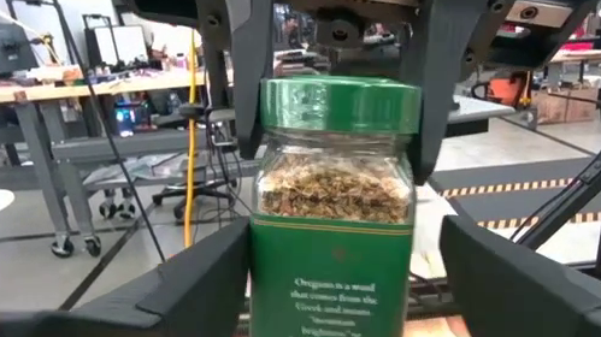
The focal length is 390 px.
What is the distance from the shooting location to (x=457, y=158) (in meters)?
3.407

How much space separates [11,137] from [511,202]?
11.032 ft

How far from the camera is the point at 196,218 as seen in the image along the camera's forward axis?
9.083 ft

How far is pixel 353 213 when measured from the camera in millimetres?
91

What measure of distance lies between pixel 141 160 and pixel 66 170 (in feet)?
1.326

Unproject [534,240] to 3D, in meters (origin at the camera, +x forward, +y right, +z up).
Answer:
(0.561, 0.345, -0.106)

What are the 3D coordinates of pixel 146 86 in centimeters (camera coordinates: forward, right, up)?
(197.0, -76.7, 41.2)

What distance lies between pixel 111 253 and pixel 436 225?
196.3 cm

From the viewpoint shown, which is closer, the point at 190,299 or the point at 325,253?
the point at 190,299

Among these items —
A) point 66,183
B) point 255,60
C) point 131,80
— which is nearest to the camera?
point 255,60

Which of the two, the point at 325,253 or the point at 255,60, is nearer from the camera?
the point at 325,253

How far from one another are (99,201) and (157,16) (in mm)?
3156

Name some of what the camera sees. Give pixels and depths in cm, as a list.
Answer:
- green-lidded jar [336, 235]: 9.2 cm

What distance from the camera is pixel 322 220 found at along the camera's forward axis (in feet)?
0.302

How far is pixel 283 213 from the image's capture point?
94 mm

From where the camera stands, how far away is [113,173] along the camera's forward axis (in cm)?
245.6

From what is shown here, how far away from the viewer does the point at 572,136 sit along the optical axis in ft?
12.067

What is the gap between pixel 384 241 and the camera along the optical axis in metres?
0.091
